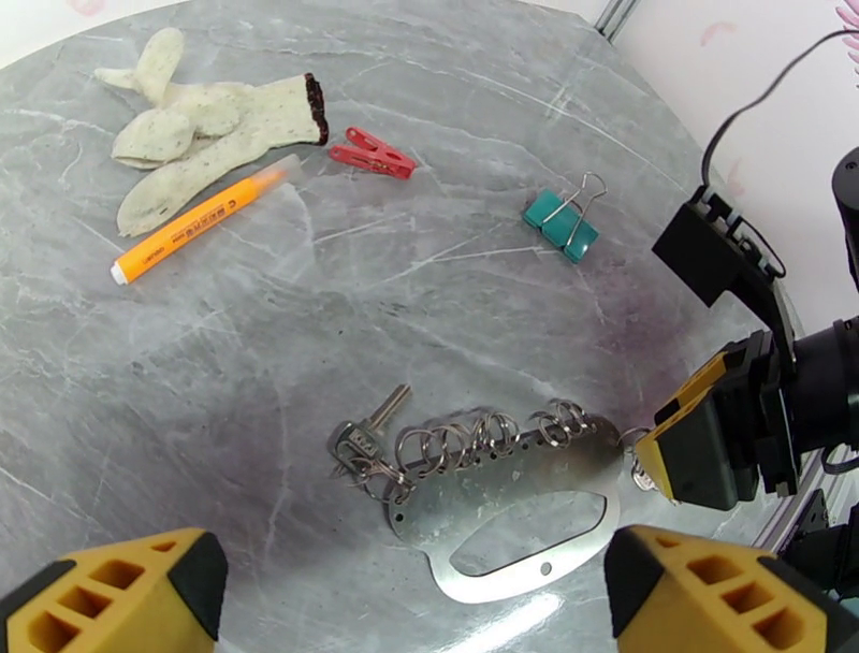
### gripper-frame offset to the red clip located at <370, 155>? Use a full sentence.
It's 1.3 in left, 2.4 in up and 9.6 in forward in the gripper's frame.

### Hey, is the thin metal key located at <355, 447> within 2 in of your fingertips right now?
No.

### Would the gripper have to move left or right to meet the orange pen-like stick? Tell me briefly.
The orange pen-like stick? left.

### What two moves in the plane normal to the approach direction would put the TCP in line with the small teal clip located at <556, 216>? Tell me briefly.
About 3.8 in right and 0.8 in up.

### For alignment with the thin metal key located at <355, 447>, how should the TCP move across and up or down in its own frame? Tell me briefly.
Shift 1.3 in left and 2.5 in down.

